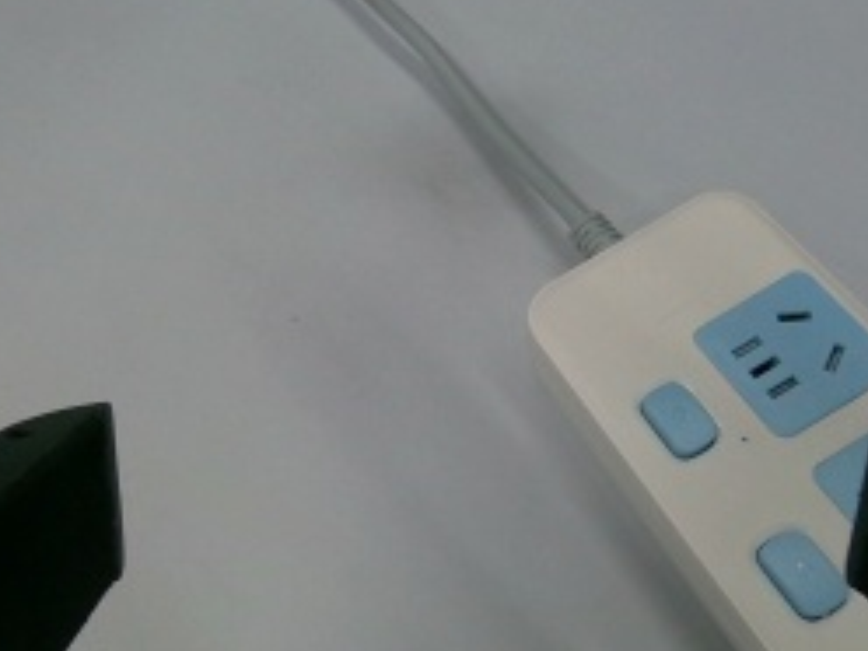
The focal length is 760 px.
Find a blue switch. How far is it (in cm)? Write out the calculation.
Location: (677, 421)
Edge pixels: (651, 392), (705, 446)
Span in pixels = √((705 - 651)² + (446 - 392)²) = 76 px
True span ≈ 1.7 cm
Distance = focal length · true span / span in pixels = 760 · 1.7 / 76 = 17.0 cm
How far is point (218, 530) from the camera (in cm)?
22.3
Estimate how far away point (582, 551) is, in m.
0.20
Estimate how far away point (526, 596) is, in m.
0.20
